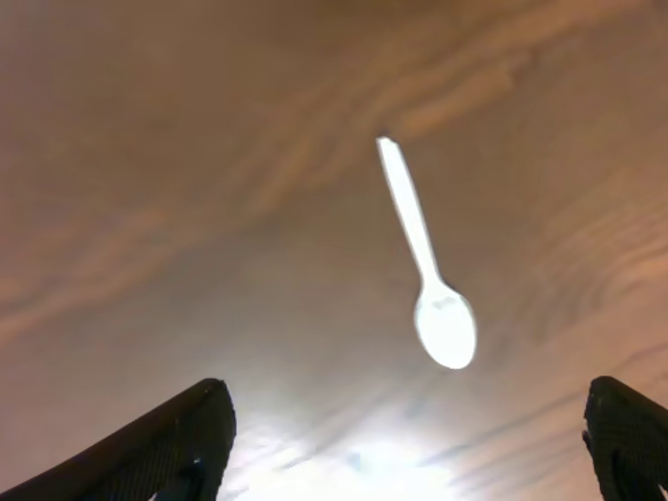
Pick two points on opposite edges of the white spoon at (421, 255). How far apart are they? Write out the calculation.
Actual span ≈ 17.6 cm
Edge pixels: (382, 136), (459, 367)
Span in pixels = sqrt((459 - 382)^2 + (367 - 136)^2) = 243 px
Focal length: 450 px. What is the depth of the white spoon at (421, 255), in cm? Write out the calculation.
Distance from the camera = focal length * actual span / span in pixels = 450 * 17.6 / 243 = 32.6 cm
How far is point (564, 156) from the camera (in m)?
0.334
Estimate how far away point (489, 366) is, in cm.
33.8
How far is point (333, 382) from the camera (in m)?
0.320
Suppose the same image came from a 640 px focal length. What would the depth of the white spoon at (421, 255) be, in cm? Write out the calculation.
Distance from the camera = focal length * actual span / span in pixels = 640 * 17.6 / 243 = 46.4 cm
